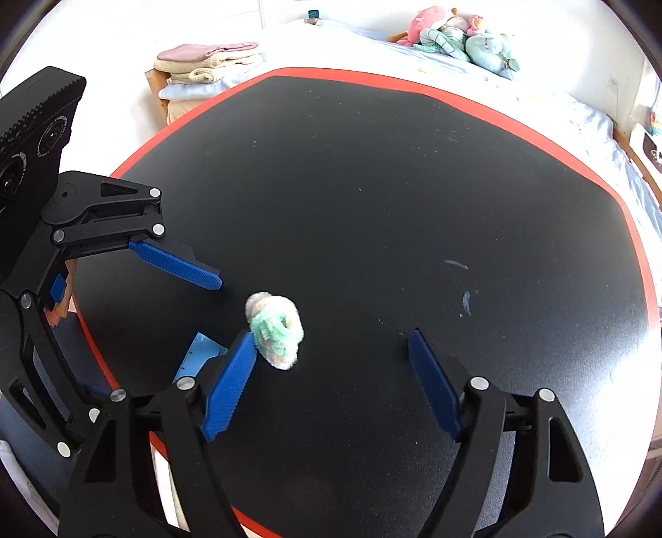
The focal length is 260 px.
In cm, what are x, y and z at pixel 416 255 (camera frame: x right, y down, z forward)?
(5.1, -0.8, 14.7)

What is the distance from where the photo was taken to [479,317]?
0.12 meters

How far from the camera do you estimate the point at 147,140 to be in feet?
3.35

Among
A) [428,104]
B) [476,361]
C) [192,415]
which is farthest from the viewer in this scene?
[428,104]

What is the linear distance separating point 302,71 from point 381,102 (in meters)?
0.22

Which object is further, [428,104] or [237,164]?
[428,104]

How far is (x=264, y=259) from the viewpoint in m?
0.15

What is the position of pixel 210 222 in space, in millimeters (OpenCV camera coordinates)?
(-88, -34, 170)

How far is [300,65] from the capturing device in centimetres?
60.8

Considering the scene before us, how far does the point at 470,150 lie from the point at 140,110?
4.979ft

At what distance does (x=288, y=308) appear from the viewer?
0.12 metres

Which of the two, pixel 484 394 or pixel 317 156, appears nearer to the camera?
pixel 484 394

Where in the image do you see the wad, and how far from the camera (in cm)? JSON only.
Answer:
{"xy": [275, 329], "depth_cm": 11.0}

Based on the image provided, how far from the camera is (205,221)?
0.17m

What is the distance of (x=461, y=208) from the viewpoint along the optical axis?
167 millimetres

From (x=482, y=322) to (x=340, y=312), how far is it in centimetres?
8.0

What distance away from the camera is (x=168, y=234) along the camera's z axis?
16.8cm

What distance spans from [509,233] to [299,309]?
15.8 cm
